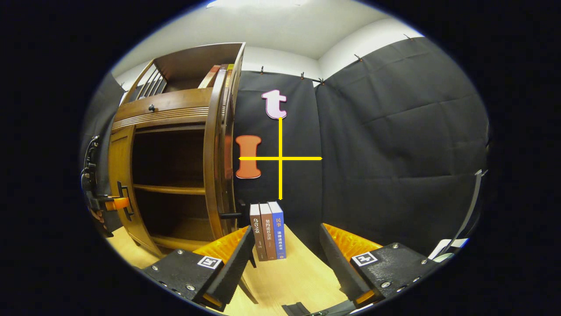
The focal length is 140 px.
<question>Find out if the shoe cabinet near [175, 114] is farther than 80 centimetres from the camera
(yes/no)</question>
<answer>no</answer>
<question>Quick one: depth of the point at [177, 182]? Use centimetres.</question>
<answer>51.1 centimetres or so.</answer>
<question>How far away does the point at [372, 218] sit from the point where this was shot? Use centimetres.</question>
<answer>The depth is 63.3 centimetres.</answer>
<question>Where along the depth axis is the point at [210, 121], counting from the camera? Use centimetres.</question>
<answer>About 13.4 centimetres.</answer>
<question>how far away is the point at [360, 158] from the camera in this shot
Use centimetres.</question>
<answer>I'd estimate 77.4 centimetres.</answer>
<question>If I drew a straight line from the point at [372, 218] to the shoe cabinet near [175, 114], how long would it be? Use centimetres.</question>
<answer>The distance is about 107.8 centimetres.</answer>
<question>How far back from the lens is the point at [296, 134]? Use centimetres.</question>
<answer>103.4 centimetres, roughly.</answer>
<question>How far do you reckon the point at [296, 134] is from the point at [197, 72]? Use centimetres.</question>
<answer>About 91.5 centimetres, straight-line.</answer>
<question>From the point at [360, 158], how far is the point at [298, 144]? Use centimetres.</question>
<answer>approx 45.9 centimetres</answer>
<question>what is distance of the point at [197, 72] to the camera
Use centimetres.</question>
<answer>It's 62.2 centimetres away.</answer>
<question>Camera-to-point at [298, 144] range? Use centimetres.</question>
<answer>Estimated at 103.1 centimetres.</answer>
